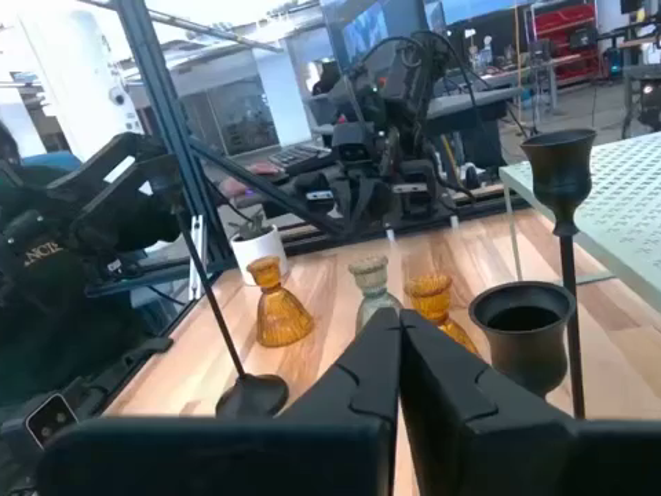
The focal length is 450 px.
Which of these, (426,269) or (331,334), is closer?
(331,334)

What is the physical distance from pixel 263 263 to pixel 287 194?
0.926 feet

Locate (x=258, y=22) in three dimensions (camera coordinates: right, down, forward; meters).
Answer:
(-0.578, -1.818, 3.668)

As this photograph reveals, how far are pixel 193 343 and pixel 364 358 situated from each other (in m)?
0.52

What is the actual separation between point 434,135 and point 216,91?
3208mm

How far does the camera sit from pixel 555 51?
472.4 centimetres

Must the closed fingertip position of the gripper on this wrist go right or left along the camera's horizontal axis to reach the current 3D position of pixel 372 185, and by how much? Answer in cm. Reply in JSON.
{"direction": "right", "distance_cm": 3.8}

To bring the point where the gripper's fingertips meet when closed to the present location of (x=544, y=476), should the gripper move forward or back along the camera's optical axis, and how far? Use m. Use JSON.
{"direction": "back", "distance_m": 0.070}

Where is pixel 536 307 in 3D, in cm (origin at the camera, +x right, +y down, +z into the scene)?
(6.8, 2.0, 14.3)

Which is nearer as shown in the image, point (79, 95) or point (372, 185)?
point (372, 185)

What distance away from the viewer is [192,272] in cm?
73.5

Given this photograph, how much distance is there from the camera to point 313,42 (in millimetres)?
3693

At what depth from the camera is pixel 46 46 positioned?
3.35 metres

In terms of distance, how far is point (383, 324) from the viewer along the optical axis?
3.66 inches

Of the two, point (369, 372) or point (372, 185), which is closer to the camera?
point (369, 372)

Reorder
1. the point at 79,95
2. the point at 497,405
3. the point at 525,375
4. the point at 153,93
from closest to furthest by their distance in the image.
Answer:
1. the point at 497,405
2. the point at 525,375
3. the point at 153,93
4. the point at 79,95

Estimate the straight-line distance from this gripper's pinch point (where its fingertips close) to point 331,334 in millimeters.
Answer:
393

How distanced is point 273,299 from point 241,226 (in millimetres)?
236

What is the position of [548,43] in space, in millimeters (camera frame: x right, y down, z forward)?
(2338, -2187, 4671)

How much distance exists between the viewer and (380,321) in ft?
0.31

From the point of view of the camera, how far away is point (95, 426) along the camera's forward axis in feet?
0.12

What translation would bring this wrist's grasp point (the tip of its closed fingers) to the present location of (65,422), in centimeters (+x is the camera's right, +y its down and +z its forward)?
(-25.7, 13.9, 31.0)

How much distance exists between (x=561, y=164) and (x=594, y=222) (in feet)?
0.26

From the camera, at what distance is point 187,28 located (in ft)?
12.04

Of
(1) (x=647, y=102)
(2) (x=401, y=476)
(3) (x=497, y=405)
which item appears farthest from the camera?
(1) (x=647, y=102)

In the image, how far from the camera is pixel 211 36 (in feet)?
12.12

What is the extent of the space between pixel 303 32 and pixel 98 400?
3.71 metres
